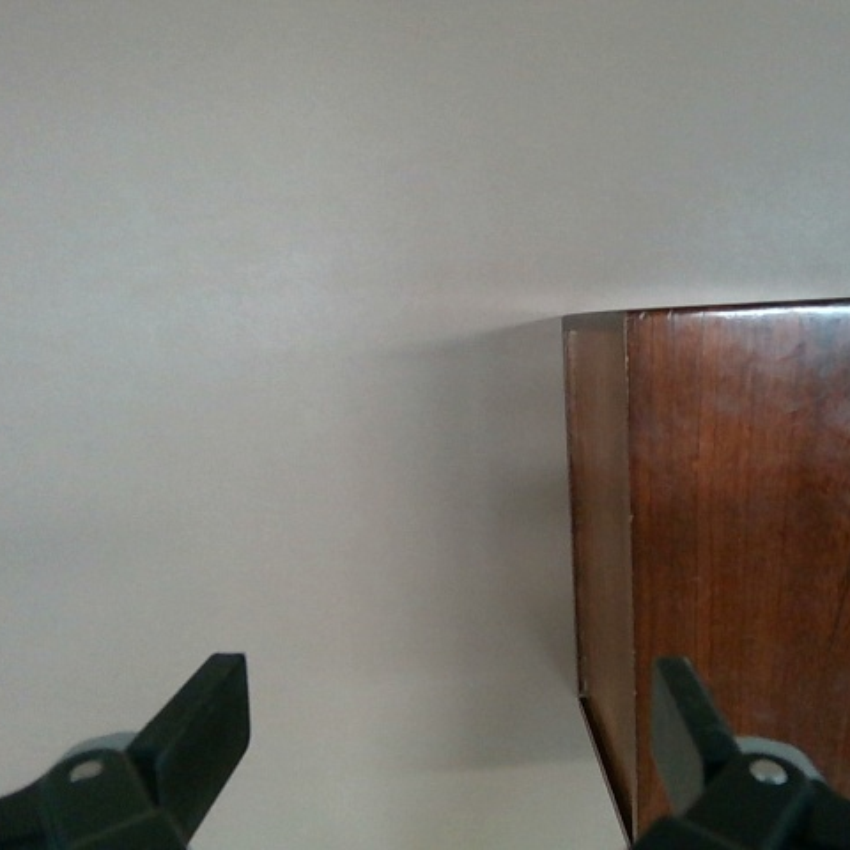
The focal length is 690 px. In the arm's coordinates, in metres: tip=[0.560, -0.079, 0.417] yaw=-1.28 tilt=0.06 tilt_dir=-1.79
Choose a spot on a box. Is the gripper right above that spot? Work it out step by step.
Box: at (842, 551)
Where the gripper would land: (455, 448)
Gap right in the picture ≈ 0.222 m
Gap up in the picture ≈ -0.037 m
Picture right, in the arm's axes = (cos(yaw), sin(yaw)) = (cos(-1.28), sin(-1.28)) = (0.287, -0.958)
Picture up, in the arm's axes = (-sin(yaw), cos(yaw)) = (0.958, 0.287)
Move = gap right × picture right + gap up × picture up = 0.222 × (0.287, -0.958) + (-0.037) × (0.958, 0.287) = (0.028, -0.223) m
Target = tip + move = (0.560, -0.079) + (0.028, -0.223) = (0.588, -0.302) m
Distance to move = √(0.028² + (-0.223)²) = 0.225 m
Lined up (within 0.02 m)? 0.225 ≥ 0.02, so no
